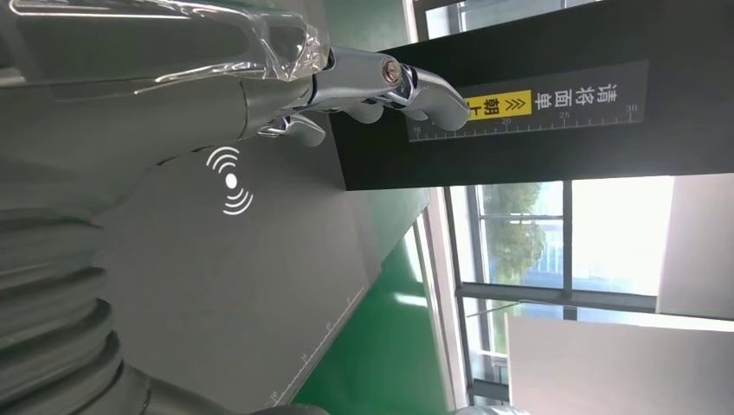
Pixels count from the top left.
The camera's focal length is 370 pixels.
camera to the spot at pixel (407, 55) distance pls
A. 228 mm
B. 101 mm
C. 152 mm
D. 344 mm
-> D.
